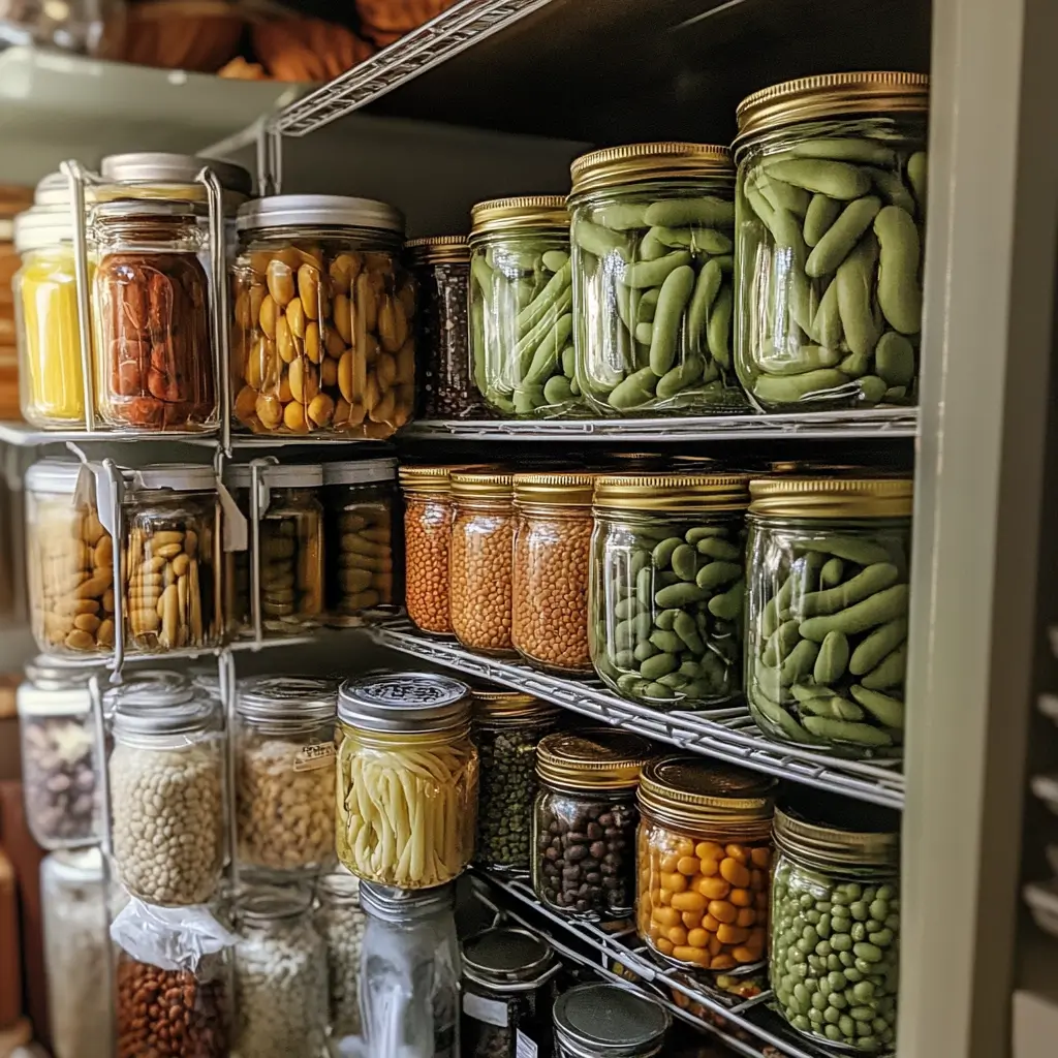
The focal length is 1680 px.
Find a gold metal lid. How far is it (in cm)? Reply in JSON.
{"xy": [833, 99], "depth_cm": 77.2}
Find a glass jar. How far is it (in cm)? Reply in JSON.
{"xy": [833, 240], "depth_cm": 77.0}
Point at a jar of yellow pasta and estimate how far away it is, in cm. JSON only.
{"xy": [406, 780], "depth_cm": 100.1}
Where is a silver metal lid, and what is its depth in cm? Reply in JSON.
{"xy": [319, 212], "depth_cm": 102.0}
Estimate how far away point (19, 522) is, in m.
1.032
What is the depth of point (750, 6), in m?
0.912
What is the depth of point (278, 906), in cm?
111.1
